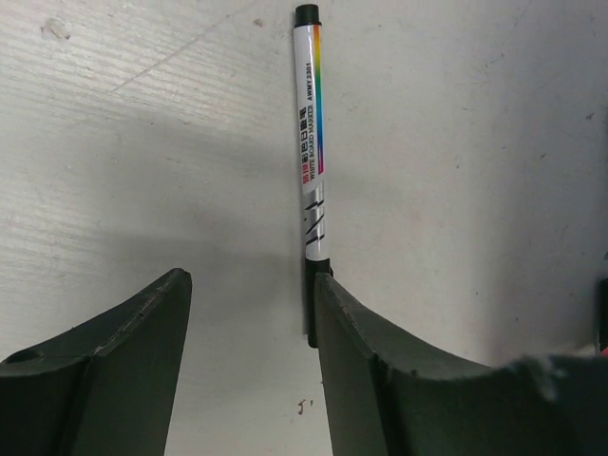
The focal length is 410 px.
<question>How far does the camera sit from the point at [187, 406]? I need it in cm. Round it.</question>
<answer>The camera is 18 cm from the point at [187, 406].</answer>
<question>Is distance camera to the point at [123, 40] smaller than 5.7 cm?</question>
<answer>No.</answer>
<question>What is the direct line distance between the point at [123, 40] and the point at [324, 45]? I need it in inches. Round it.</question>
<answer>3 in or so.</answer>
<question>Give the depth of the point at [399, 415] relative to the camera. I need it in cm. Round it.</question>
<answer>6 cm.</answer>
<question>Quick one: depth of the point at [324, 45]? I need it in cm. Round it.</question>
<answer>17 cm.</answer>
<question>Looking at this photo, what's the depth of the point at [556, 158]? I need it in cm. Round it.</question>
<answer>Looks like 23 cm.</answer>
